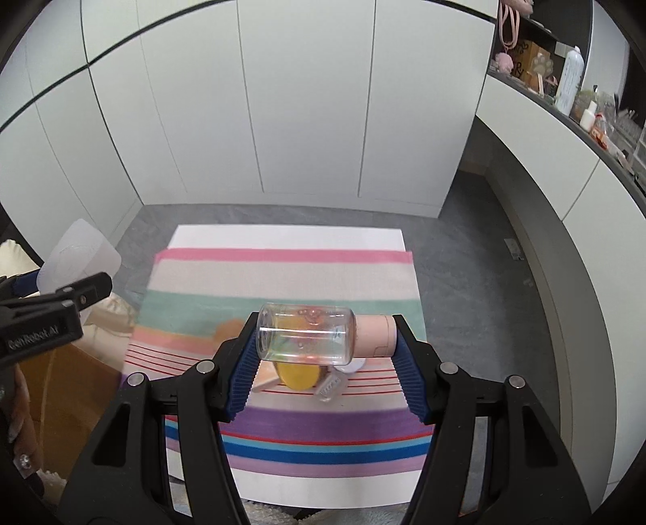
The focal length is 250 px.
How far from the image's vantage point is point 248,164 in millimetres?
1065

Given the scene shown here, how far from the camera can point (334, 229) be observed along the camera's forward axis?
0.538 metres

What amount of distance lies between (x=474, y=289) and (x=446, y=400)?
109.7 cm

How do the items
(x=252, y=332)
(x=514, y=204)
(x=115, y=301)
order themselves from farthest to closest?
(x=514, y=204), (x=115, y=301), (x=252, y=332)

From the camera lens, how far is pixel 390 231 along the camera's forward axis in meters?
0.537

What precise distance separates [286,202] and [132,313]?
37.16 inches

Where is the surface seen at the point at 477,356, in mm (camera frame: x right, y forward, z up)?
(592, 772, -391)

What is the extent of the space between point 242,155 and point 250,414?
1031mm

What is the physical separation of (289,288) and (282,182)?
2.654 ft

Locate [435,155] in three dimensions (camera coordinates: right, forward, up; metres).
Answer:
(0.480, 0.932, 0.427)

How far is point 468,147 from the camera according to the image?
1389 millimetres

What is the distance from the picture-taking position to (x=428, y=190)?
1.083 meters

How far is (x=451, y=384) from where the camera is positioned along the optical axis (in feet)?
0.211

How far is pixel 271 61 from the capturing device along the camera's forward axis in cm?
67.9

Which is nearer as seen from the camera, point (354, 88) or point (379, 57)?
point (379, 57)

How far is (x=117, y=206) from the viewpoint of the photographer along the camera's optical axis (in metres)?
1.070

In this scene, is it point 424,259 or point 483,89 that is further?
point 424,259

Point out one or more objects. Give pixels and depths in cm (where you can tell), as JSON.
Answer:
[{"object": "yellow-lidded jar", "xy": [298, 375], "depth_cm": 29.7}, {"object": "pink cap", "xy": [377, 336], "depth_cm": 10.1}, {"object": "clear bottle", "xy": [308, 339]}]
